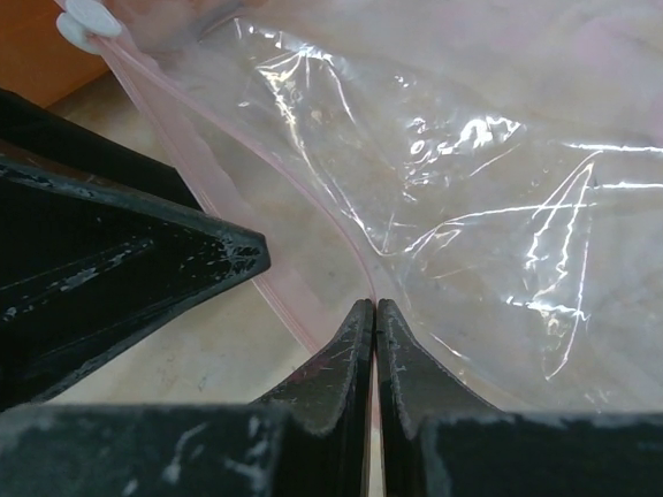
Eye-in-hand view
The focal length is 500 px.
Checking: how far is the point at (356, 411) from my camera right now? 74 mm
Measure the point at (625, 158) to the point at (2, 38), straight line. 275 mm
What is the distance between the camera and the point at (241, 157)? 252 mm
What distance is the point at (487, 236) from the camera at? 210 mm
